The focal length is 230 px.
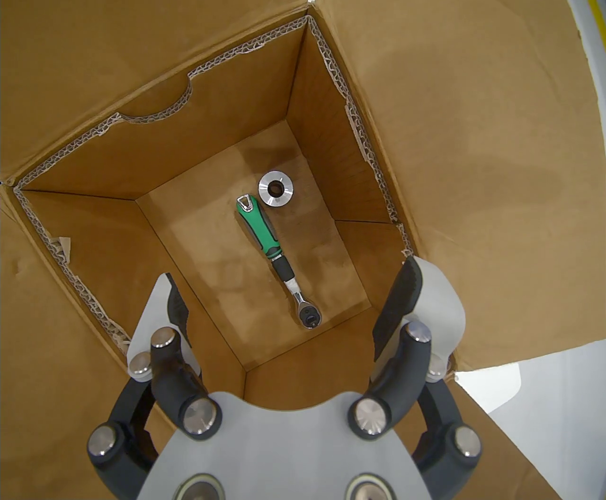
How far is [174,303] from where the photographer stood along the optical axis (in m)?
0.107

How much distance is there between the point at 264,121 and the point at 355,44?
0.153m

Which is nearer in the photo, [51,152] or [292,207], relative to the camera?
[51,152]

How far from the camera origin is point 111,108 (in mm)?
136

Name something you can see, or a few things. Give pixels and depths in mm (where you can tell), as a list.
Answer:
- green-handled ratchet [261,228]: 290 mm
- shiny metal ring [263,188]
- open cardboard box [212,128]: 220 mm

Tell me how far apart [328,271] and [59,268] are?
27.7 centimetres

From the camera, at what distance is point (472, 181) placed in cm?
14.5

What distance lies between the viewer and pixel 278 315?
0.335 meters

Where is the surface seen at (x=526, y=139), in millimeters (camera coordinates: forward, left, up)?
(127, -139, 68)

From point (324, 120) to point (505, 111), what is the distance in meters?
0.128

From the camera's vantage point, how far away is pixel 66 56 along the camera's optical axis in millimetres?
100

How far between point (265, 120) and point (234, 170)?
0.240 ft

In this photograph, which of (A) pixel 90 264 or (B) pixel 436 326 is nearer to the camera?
(B) pixel 436 326

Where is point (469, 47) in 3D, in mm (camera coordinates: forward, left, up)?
(119, -100, 120)

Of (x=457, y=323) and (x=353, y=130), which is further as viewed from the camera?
(x=353, y=130)

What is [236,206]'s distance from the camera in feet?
0.939

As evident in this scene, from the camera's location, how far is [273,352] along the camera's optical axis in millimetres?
344

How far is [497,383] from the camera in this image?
42.0 cm
